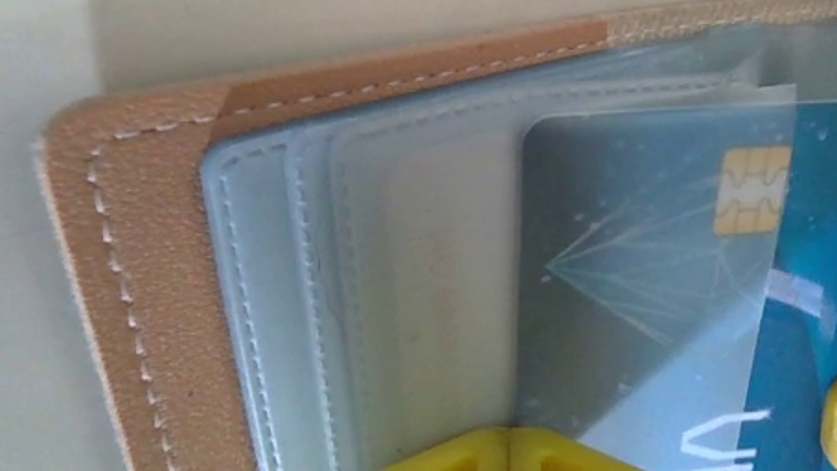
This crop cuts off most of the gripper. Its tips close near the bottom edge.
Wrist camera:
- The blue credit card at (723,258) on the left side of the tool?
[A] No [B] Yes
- A
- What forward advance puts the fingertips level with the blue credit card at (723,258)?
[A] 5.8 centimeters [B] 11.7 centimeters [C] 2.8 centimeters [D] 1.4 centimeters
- D
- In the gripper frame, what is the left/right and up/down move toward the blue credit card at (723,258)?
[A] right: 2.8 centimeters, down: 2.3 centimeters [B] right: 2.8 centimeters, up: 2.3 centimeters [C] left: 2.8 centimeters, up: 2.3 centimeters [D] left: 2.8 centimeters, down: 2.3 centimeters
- B
